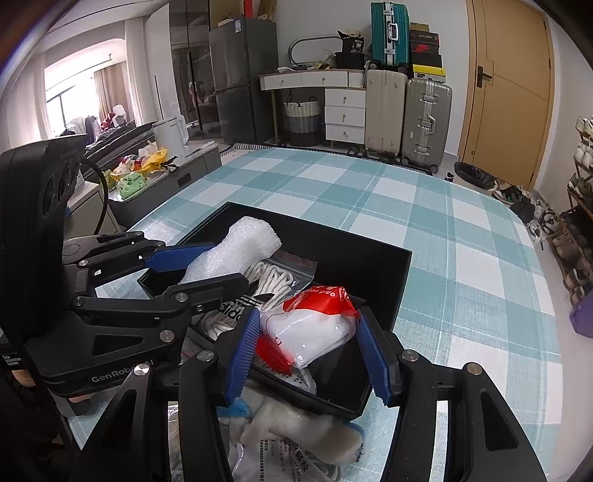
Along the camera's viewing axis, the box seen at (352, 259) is 0.184 meters out.
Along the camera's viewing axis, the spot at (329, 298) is 0.120 meters out.
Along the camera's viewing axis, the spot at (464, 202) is 0.357 meters out.
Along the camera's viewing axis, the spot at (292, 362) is 0.100 meters out.
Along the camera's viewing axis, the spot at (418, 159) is 1.509 meters out.
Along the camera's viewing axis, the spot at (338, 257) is 0.191 meters out.
